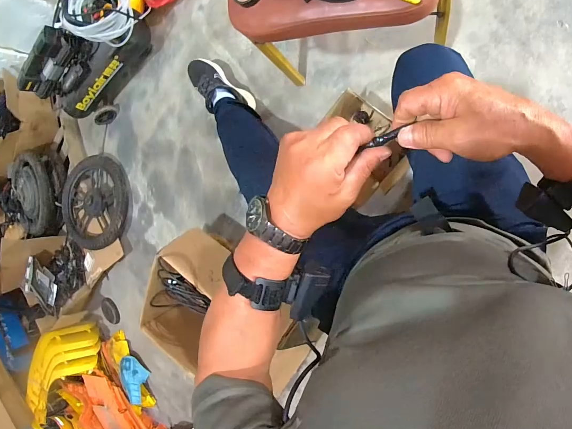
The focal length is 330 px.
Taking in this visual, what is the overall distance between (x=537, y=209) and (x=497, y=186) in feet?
0.498

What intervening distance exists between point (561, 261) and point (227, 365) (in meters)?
0.956

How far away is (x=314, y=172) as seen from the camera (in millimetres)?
261

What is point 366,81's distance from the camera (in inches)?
33.40

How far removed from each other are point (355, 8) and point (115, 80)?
104.1 cm

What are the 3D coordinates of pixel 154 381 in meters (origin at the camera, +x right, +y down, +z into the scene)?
(-0.755, 0.871, 1.472)

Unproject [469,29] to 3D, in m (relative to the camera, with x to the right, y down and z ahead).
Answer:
(0.492, -0.532, 0.704)

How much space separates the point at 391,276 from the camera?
1.073ft

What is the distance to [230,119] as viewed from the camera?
0.860 m

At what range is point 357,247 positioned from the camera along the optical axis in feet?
1.643

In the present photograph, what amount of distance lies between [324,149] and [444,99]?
0.106 m

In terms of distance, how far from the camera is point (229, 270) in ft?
1.109

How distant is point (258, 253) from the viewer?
0.322 m

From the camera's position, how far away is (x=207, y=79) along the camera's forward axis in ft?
2.917

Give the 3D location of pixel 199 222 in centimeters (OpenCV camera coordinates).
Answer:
(-30.7, 2.9, 111.5)

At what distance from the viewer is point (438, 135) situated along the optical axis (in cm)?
24.0
